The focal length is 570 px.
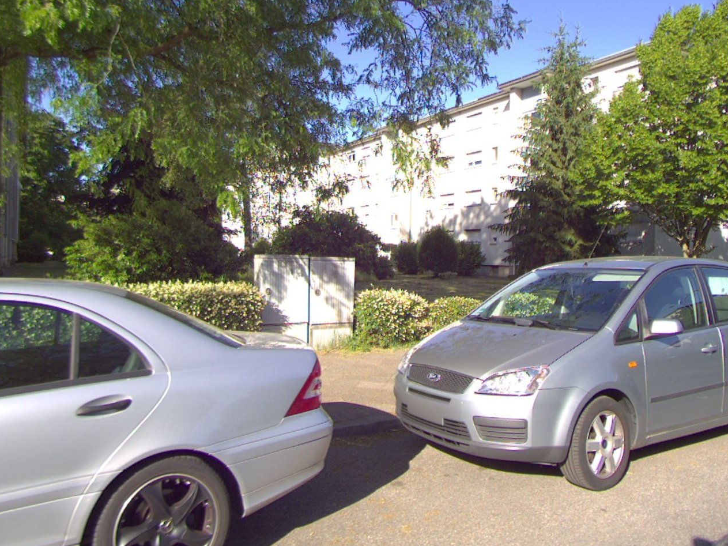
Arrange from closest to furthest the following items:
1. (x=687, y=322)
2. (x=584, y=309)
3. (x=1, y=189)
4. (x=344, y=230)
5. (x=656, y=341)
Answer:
(x=656, y=341)
(x=687, y=322)
(x=584, y=309)
(x=1, y=189)
(x=344, y=230)

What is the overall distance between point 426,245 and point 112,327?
104 ft

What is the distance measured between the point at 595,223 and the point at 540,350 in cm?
2544

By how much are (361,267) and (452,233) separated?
1439cm

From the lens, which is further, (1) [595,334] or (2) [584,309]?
(2) [584,309]

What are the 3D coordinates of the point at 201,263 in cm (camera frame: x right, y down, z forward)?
(-518, -30, 1795)

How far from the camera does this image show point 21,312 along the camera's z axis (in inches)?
97.1

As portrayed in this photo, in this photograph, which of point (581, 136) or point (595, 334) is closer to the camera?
point (595, 334)

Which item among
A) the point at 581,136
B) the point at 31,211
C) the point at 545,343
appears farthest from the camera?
the point at 31,211

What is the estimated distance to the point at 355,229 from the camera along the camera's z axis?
96.8 ft

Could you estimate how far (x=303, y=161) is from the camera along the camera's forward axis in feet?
38.9

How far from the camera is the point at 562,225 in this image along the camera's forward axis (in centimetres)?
2718

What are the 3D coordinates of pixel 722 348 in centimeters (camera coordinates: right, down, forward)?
(301, 61, 486)

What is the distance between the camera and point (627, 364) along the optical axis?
4.15 metres

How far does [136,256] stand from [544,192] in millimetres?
19896

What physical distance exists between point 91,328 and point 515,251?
28.2 metres

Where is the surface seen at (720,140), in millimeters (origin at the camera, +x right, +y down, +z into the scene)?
(11141, -3990, 17816)

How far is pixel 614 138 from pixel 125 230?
55.7 feet

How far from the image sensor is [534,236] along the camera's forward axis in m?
27.0

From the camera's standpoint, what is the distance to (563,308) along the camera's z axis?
20.0 ft

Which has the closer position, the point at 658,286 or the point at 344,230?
the point at 658,286

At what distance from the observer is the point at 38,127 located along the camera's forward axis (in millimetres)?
15827

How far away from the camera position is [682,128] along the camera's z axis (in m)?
22.8
